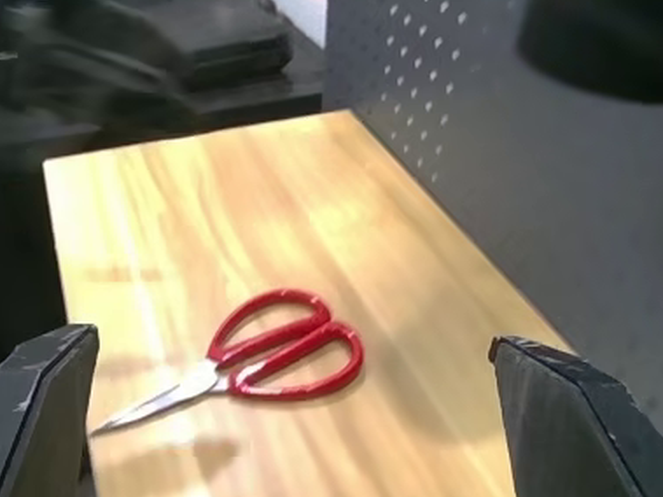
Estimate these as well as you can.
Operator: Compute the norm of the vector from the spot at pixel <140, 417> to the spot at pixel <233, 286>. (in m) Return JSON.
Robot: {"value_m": 0.128}
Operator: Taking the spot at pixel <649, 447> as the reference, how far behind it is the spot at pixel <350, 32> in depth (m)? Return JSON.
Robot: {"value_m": 0.575}
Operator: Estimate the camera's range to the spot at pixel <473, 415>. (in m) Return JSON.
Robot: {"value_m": 0.392}
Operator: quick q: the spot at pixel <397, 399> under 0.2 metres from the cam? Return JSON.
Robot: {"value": false}
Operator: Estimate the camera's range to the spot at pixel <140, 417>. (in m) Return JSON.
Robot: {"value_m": 0.368}
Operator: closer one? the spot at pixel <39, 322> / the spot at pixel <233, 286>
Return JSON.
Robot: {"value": "spot at pixel <233, 286>"}
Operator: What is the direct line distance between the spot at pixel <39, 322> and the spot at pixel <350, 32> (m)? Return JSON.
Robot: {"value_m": 0.486}
